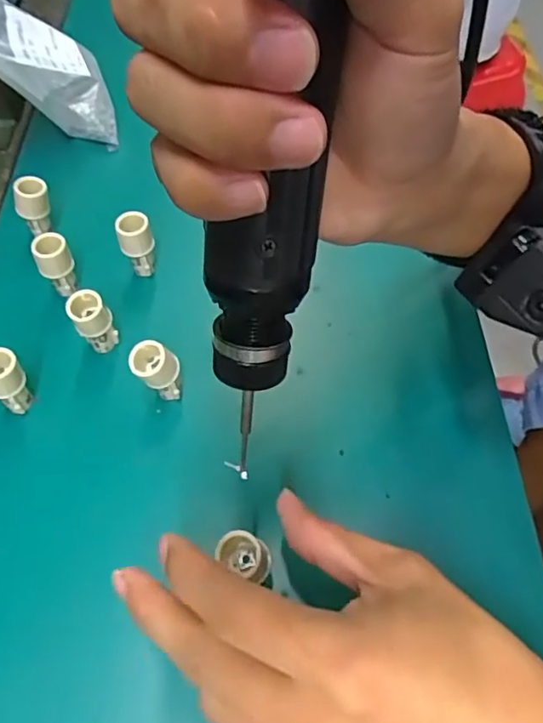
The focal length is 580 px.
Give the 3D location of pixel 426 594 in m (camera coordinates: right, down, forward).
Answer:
(0.050, 0.075, 0.194)

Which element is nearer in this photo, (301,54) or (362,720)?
(301,54)

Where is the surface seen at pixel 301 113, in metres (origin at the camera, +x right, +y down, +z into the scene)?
(0.007, -0.056, 0.129)

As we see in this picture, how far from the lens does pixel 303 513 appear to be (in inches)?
8.94

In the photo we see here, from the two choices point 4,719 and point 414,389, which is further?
point 414,389

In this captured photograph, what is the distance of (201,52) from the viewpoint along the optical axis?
12.0cm

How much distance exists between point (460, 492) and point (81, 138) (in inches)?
13.96

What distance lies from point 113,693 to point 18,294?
0.744 feet

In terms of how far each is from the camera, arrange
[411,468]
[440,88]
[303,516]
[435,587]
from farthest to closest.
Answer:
[411,468], [303,516], [435,587], [440,88]

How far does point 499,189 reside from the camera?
0.21 m

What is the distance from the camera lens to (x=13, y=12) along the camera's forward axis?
0.40 m

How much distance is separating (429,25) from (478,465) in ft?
0.74

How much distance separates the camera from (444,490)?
295 mm

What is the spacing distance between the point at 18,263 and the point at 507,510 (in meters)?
0.32

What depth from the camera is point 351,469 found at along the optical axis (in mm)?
306

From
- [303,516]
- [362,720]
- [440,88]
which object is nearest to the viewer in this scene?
[440,88]

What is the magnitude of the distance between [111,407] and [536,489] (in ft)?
0.86

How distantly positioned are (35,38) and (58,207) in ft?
0.43

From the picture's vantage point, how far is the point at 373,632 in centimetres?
17.3

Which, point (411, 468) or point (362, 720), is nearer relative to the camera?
point (362, 720)

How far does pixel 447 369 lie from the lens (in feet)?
1.09

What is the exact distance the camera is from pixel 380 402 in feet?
1.07

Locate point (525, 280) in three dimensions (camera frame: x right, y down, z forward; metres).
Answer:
(0.093, -0.030, 0.216)
